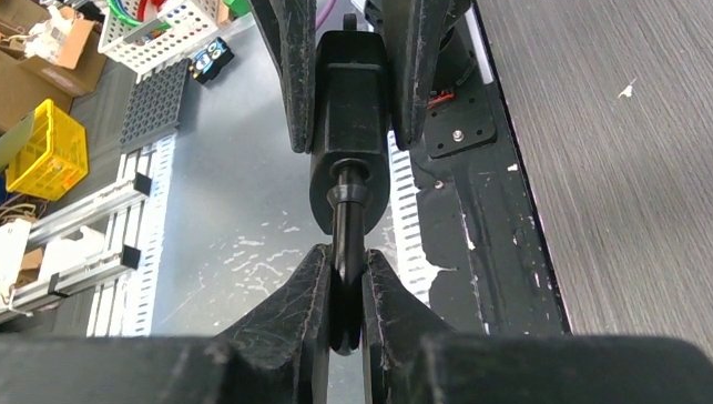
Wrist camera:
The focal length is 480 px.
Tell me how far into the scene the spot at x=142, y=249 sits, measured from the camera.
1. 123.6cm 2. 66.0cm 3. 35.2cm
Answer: 2
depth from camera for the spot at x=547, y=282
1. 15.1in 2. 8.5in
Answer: 1
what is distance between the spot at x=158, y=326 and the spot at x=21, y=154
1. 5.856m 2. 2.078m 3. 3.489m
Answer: 2
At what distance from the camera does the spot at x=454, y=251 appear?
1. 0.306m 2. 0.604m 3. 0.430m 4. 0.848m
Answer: 3
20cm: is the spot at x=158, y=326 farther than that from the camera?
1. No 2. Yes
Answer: 2
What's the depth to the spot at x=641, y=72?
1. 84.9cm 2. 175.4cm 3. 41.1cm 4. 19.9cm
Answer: 3
